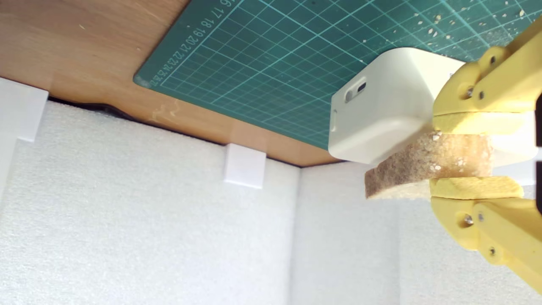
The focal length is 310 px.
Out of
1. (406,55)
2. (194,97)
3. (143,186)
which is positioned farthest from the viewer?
(143,186)

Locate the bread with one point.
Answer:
(440, 163)

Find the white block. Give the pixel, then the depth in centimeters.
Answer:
[381,118], 22.1 centimeters

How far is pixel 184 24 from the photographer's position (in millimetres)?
231

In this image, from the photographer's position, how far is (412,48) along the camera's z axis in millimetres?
222

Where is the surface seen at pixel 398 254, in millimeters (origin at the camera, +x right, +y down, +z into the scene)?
(179, 124, 414)

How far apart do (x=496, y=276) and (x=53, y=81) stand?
532 millimetres

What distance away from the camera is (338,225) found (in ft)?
1.63

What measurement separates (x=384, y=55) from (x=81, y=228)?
0.39 m

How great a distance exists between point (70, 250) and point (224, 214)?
0.684ft

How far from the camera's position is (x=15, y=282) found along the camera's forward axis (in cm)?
34.5

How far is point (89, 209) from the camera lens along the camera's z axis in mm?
397

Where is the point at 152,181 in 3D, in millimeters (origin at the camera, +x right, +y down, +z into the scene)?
(-156, 29, 442)

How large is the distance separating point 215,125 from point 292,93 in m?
0.16

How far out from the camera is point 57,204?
38.0 centimetres

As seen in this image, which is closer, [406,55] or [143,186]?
[406,55]

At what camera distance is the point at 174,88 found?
13.11 inches

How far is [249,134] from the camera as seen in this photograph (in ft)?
1.49

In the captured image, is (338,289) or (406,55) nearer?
(406,55)
